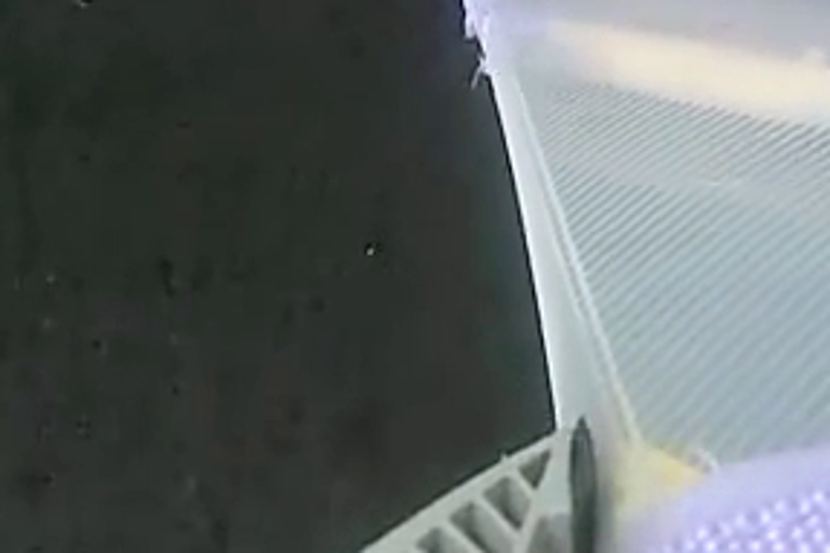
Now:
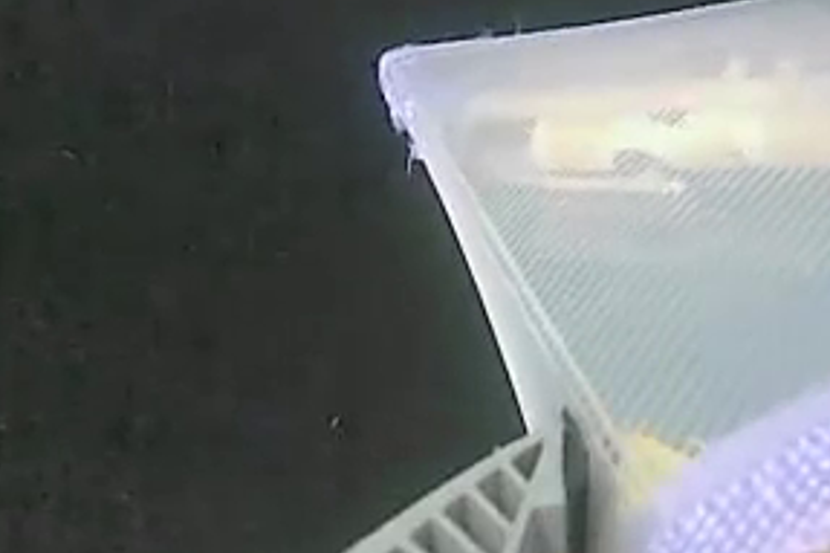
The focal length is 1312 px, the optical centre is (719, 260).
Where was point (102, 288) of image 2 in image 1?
[127, 133]
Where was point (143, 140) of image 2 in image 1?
out of view
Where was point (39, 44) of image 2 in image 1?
out of view
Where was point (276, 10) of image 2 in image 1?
out of view
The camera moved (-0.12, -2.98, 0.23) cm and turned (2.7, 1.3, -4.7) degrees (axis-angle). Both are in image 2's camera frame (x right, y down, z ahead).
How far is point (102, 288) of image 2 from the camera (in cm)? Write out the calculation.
Match in image 1: (127, 133)
Lens distortion: small
Without the rotation = (127, 133) rotated by (-2.7, -1.3, 4.7) degrees = (103, 145)
Parallax in y = 145 − 288 = -143 px
Pixels from centre = 145 − 260 = -115 px
Depth = (focal length × move down − pixels from centre × move ahead) / parallax = (1312 × (-2.98) − (-115) × 0.23) / (-143) = (-3909.76 − (-26.45)) / (-143) = -3883.31 / (-143) = 27.2 cm
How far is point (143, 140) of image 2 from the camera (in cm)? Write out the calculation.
Match in image 1: out of view, so can't triangulate
Depth by eye ≈ 27.7 cm
